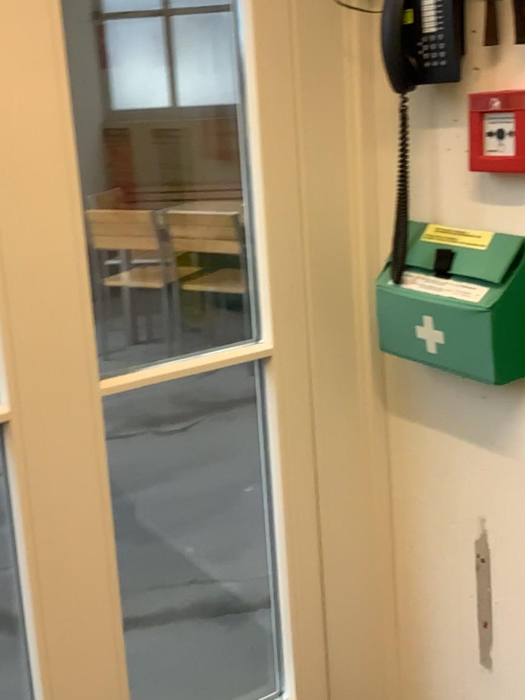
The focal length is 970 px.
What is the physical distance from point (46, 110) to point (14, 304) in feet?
1.05

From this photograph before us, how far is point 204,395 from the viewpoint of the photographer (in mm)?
2550

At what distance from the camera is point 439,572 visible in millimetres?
2012

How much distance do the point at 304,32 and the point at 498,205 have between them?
50 cm

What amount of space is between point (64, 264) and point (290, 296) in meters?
0.47

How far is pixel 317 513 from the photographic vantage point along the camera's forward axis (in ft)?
6.77

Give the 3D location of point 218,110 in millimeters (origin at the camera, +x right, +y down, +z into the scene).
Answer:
(-106, -568, 2265)

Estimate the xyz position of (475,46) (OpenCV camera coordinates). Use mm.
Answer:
(364, -516, 1611)

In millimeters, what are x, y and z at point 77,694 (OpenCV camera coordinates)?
(-332, 618, 1802)

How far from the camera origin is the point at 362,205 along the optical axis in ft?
6.30

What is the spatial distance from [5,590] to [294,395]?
144cm

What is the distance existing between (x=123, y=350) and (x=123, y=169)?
0.56m

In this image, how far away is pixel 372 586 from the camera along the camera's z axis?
6.95 feet

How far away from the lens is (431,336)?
1.73 m

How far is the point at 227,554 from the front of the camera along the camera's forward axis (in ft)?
9.61

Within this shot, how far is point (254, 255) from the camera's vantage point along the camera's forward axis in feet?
6.03

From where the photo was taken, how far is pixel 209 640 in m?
2.66

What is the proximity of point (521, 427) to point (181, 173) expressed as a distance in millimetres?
1402
